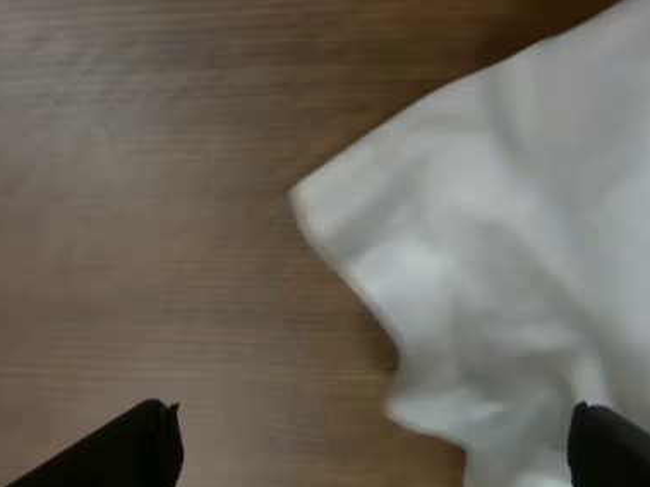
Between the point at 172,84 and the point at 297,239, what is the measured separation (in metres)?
0.046

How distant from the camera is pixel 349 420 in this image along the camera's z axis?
0.472 feet

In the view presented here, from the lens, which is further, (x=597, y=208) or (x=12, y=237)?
(x=12, y=237)

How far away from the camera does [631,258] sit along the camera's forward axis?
4.57 inches

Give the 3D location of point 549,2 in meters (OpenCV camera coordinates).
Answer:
(0.046, -0.049, 0.108)

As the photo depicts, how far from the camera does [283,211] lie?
0.439 ft

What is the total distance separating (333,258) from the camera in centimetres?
13.4

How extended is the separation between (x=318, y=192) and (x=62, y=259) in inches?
2.84

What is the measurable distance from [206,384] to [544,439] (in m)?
0.087

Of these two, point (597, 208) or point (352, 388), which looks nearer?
point (597, 208)

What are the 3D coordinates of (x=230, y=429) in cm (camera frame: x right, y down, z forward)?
(-2.5, 5.0, 15.3)

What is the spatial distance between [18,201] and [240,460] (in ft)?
0.295

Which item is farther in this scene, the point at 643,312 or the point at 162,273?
the point at 162,273

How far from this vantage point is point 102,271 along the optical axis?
15.0 cm

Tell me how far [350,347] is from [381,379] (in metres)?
0.011

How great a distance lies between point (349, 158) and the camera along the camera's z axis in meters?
0.127

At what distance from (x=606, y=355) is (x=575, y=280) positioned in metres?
0.020

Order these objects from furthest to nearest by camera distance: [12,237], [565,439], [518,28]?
[12,237] → [565,439] → [518,28]

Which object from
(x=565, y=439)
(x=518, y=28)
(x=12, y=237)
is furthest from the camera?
(x=12, y=237)

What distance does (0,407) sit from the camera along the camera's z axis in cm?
17.0

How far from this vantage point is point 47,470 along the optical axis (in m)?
0.070

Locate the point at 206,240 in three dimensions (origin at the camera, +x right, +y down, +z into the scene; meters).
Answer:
(-0.029, -0.001, 0.141)

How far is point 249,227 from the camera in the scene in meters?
0.137
